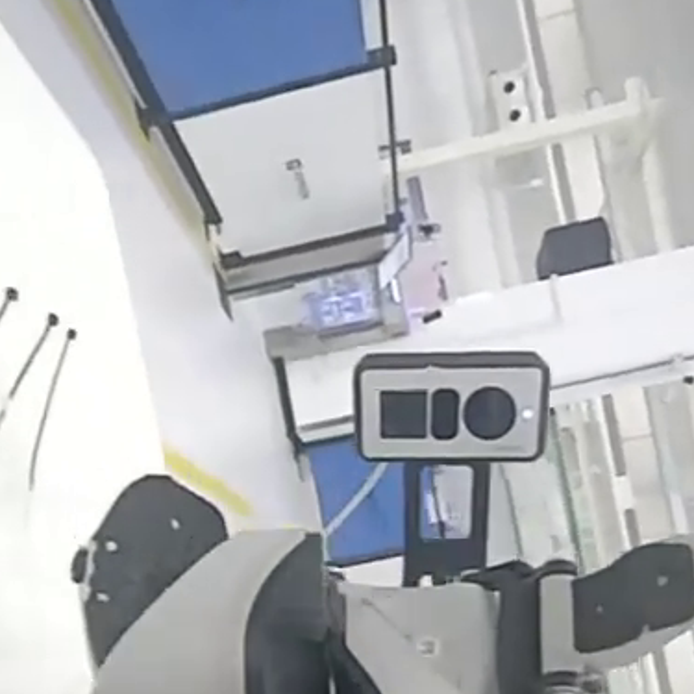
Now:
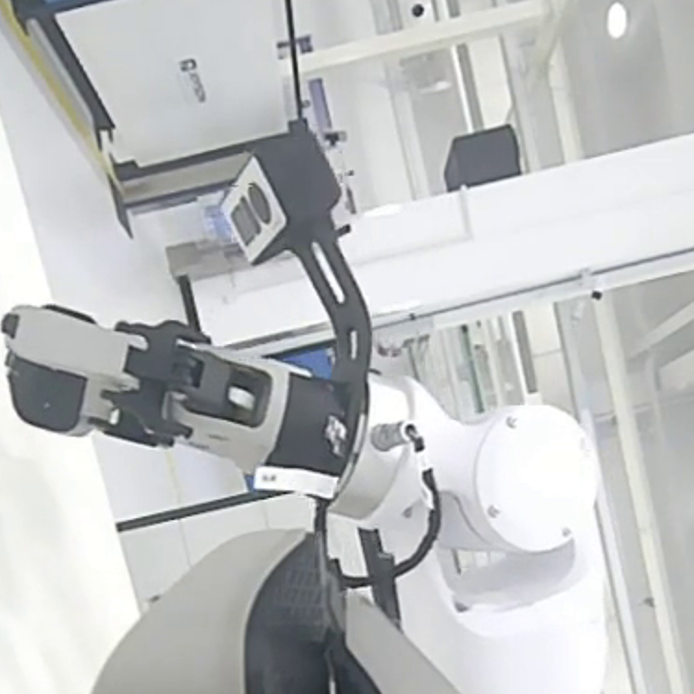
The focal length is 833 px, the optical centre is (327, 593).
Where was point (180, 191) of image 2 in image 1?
[279, 279]
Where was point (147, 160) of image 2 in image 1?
[250, 250]
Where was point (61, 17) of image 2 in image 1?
[181, 124]
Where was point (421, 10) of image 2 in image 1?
[517, 114]
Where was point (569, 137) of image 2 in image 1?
[662, 229]
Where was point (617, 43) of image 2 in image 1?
out of view
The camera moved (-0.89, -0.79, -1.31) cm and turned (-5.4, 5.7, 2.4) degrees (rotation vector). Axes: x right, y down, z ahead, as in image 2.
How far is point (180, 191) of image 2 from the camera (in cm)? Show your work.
In image 1: (279, 279)
Lens distortion: small
Corrected for the turn = (279, 279) rotated by (5.4, -5.7, -2.4) degrees = (176, 186)
Disparity in y = 186 - 191 = -5 px, too small to triangulate
Depth by eye: about 386.1 cm
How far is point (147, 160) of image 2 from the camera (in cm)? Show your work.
In image 1: (250, 250)
Lens distortion: small
Corrected for the turn = (250, 250) rotated by (5.4, -5.7, -2.4) degrees = (143, 153)
Disparity in y = 153 - 160 = -7 px, too small to triangulate
Depth by eye: about 387.7 cm
